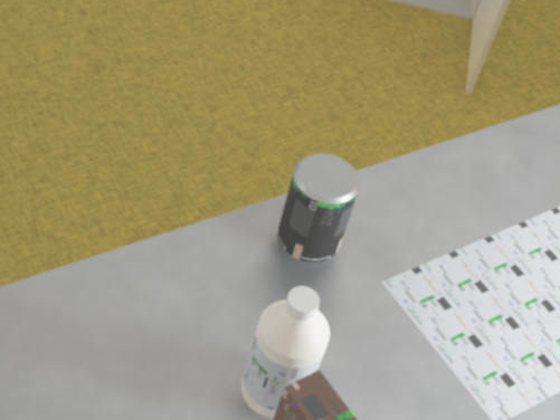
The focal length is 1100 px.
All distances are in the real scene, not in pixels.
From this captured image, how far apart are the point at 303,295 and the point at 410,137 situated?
5.883 ft

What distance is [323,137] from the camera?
8.870 ft

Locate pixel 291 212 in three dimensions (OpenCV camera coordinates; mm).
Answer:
(12, 3, 1206)

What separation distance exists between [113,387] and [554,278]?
21.37 inches

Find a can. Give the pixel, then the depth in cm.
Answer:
[318,207], 117.4 cm

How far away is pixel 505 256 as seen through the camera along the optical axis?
1.31 metres

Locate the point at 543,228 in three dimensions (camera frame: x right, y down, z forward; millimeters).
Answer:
(327, 23, 1352)

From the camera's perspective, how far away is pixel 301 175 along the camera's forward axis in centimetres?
118.1

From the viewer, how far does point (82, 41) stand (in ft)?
9.11

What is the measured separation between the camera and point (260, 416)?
1.10 meters

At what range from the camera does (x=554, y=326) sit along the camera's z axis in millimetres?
1249

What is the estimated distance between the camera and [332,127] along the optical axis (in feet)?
8.97

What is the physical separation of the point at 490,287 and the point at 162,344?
39.3 cm

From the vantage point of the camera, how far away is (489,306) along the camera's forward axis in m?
1.25

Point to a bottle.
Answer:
[284, 349]
